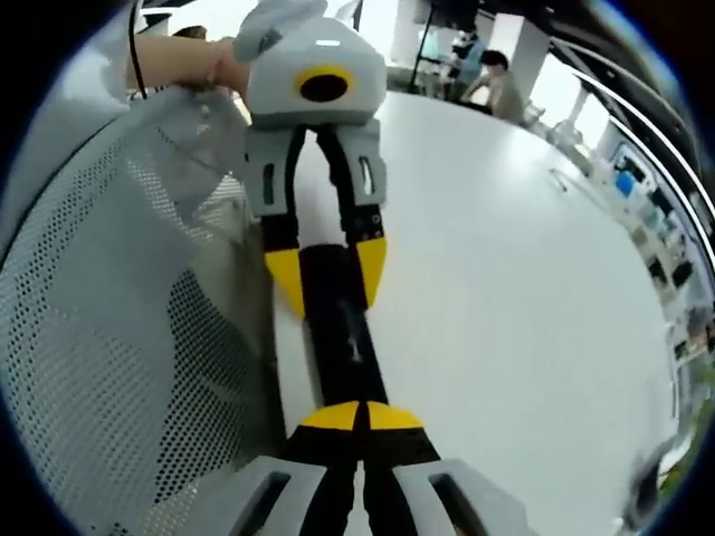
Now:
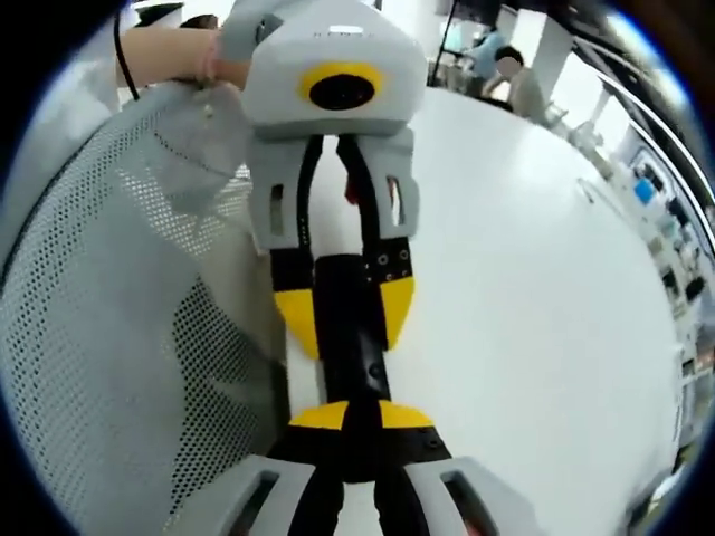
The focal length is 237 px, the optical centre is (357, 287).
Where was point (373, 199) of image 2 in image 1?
[348, 175]
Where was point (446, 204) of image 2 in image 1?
[419, 192]
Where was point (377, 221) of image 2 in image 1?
[352, 192]
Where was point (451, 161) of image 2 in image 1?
[426, 157]
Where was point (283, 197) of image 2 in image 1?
[273, 174]
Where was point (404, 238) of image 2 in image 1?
[376, 205]
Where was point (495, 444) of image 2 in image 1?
[483, 406]
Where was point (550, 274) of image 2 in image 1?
[523, 251]
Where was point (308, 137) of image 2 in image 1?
[295, 127]
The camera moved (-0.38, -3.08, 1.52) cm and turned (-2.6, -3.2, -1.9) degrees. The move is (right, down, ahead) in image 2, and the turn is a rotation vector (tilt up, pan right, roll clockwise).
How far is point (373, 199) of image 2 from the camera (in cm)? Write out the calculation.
Same point in image 1: (348, 175)
Lens distortion: too large to triangulate
Estimated depth ≈ 12.1 cm
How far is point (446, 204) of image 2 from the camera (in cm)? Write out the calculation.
Same point in image 1: (419, 192)
Lens distortion: too large to triangulate
Estimated depth ≈ 22.5 cm
